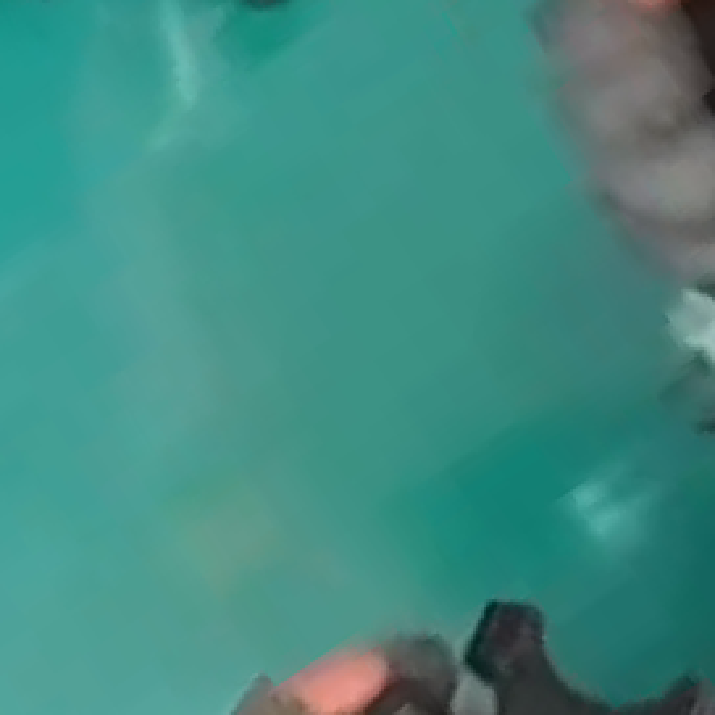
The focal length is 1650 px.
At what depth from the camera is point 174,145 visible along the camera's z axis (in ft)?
2.466

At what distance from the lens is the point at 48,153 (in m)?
0.745

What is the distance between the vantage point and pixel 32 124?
73.7cm

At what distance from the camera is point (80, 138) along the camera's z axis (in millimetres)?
745

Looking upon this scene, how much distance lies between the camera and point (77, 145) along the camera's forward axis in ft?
2.447

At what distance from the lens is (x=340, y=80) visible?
28.85 inches

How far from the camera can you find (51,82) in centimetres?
72.8

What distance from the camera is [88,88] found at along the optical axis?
73.2 centimetres
